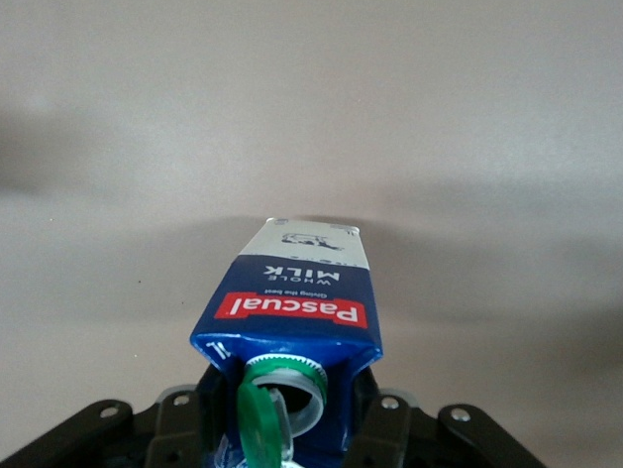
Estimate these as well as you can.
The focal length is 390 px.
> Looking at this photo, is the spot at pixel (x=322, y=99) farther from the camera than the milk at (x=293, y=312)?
Yes
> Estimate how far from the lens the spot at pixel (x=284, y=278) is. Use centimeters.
Around 18.4cm
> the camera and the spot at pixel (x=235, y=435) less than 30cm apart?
Yes
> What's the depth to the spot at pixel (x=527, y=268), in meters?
Around 0.392m
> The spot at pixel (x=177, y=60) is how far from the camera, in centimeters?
Around 36.3cm
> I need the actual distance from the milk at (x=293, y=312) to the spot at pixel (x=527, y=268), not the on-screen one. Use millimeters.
Around 334mm
